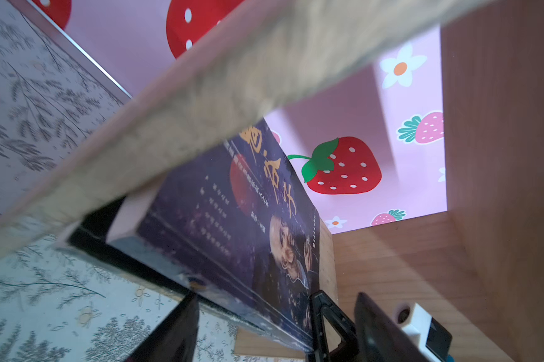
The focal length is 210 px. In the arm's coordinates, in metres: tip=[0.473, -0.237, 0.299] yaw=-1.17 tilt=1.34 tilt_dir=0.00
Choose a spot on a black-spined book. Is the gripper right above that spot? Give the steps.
Black-spined book: at (222, 225)
Where the gripper would land: (221, 312)
Error right in the picture ≈ -0.020 m
Error up in the picture ≈ 0.034 m
Picture right, in the arm's axes = (cos(yaw), sin(yaw)) = (cos(-1.17), sin(-1.17)) = (0.390, -0.921)
Picture up, in the arm's axes = (-sin(yaw), cos(yaw)) = (0.921, 0.390)
Move = error right × picture right + error up × picture up = -0.020 × (0.390, -0.921) + 0.034 × (0.921, 0.390) = (0.024, 0.032) m
Target = tip + move = (0.473, -0.237) + (0.024, 0.032) = (0.497, -0.205) m
Distance to move = √(0.024² + 0.032²) = 0.040 m
Lined up (within 0.02 m)? 0.040 ≥ 0.02, so no
